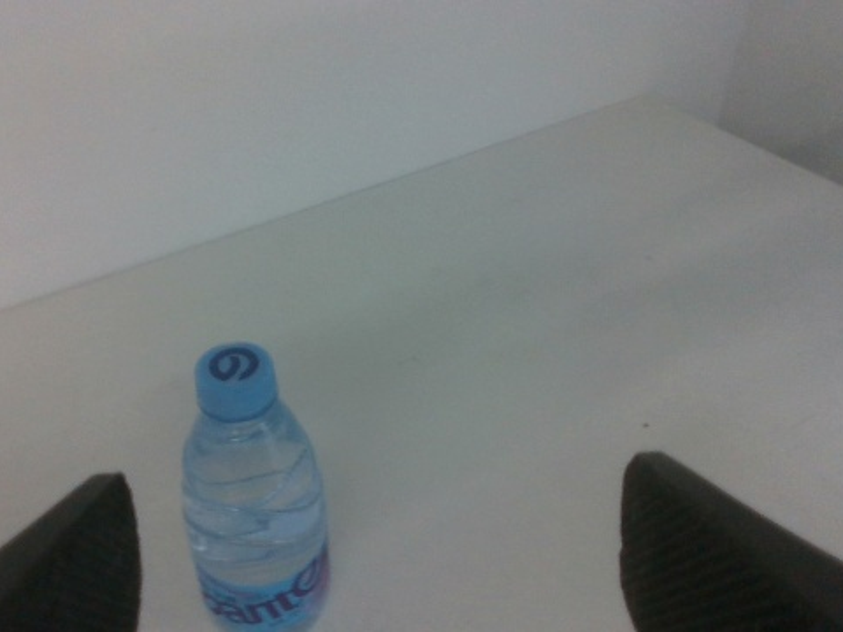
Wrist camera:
How far away is the blue cap from the hand's fingertips? Measure in m. Tell me briefly.
=> The gap from the gripper tips to the blue cap is around 0.202 meters.
Fingertips to the bottle, what's the distance? Measure in m. Tell me briefly.
=> The gap between the jaw tips and the bottle is about 0.216 meters.
